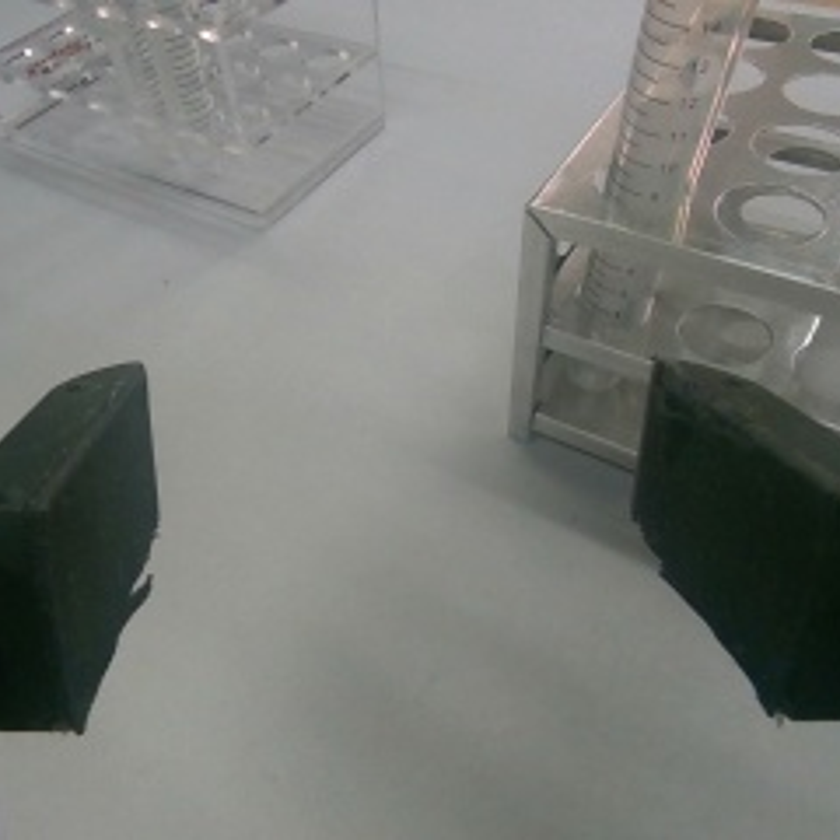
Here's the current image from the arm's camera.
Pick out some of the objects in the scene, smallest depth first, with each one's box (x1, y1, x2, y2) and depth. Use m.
1. clear plastic test tube: [574, 0, 756, 388], 0.118 m
2. clear plastic test tube: [84, 0, 217, 133], 0.254 m

